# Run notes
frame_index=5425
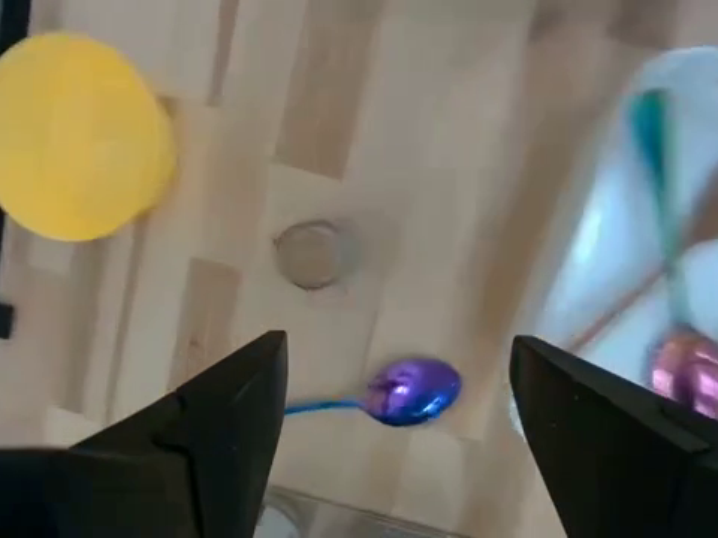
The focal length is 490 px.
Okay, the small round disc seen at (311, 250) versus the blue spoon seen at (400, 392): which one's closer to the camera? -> small round disc
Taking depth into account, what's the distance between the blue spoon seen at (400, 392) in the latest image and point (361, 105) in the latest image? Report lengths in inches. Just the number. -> 7.3
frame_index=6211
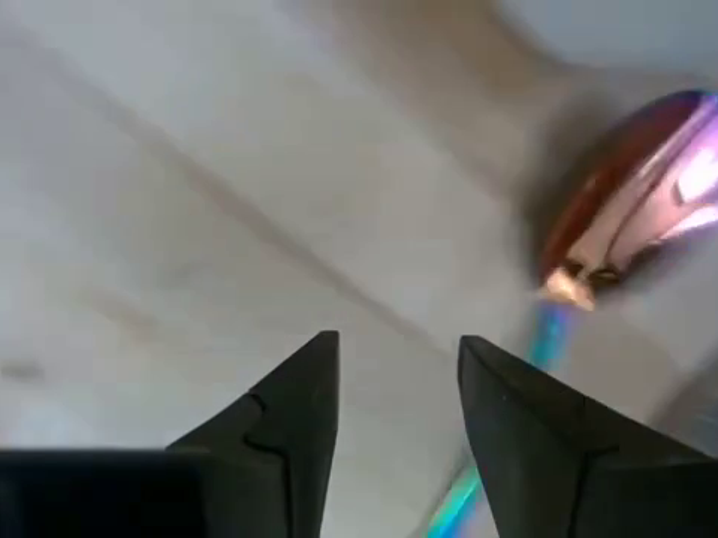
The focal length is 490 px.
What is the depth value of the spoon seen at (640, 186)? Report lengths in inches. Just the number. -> 5.4
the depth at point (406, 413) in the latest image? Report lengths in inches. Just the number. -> 6.1
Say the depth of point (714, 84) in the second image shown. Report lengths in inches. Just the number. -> 5.2
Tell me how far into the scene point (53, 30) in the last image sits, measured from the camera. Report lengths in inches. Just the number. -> 4.4
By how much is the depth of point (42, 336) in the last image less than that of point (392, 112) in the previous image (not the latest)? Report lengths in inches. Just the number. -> 6.8
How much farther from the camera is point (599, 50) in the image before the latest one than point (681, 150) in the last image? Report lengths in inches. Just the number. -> 6.1
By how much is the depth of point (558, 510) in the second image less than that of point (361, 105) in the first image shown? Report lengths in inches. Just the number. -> 9.6
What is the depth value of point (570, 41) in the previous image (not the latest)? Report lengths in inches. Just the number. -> 11.4
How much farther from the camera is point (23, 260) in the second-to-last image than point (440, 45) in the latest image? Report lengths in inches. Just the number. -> 8.9
